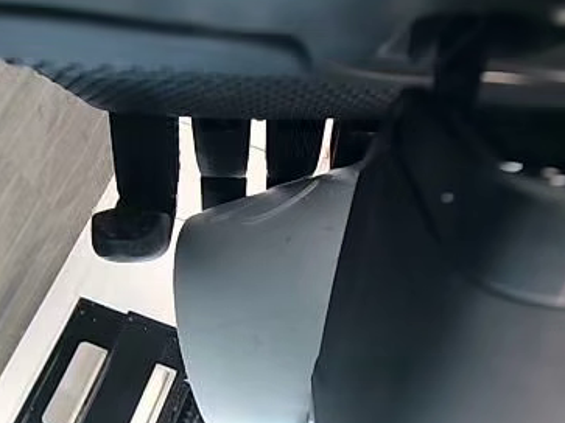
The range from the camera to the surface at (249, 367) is 97 mm.
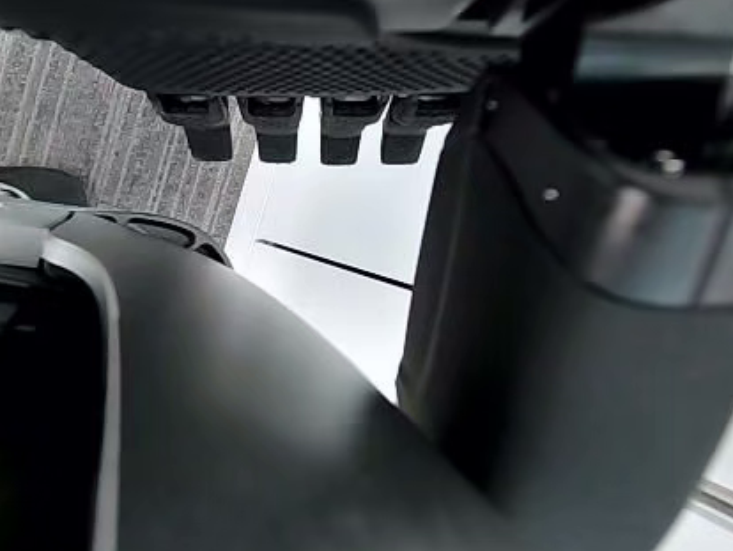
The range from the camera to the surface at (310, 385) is 61 mm.
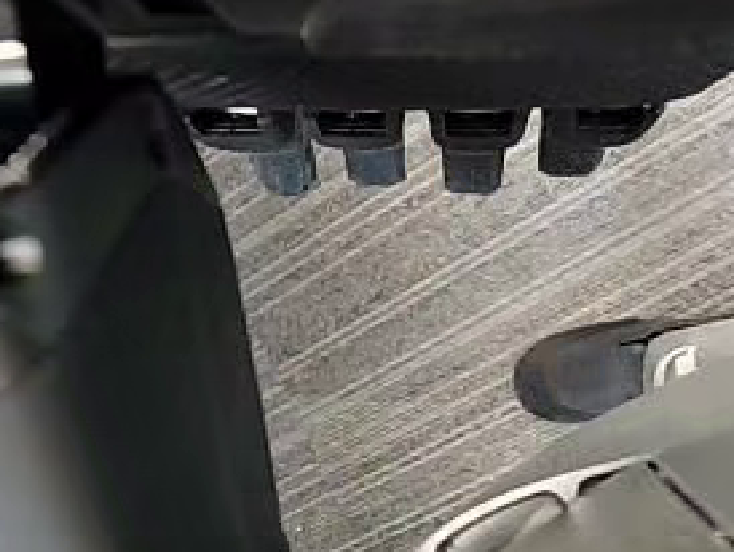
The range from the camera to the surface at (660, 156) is 565 mm.
